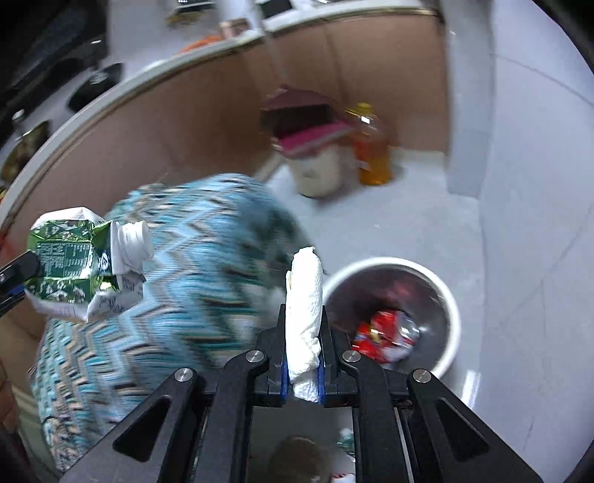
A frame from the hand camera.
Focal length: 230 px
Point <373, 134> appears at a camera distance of 0.769 m.
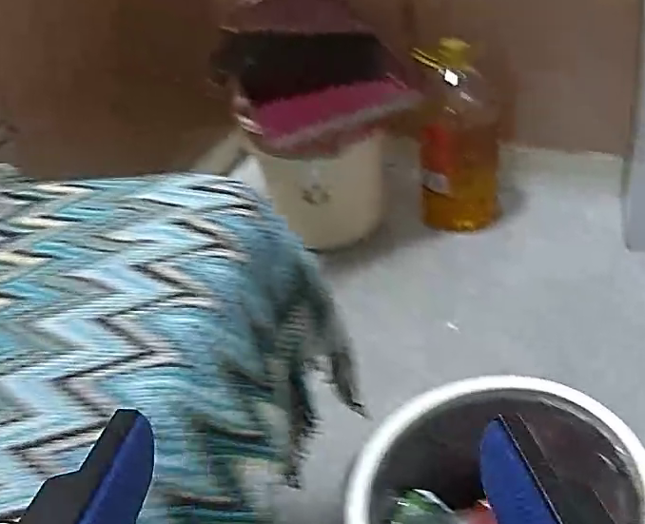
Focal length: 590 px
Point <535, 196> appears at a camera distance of 1.161 m.
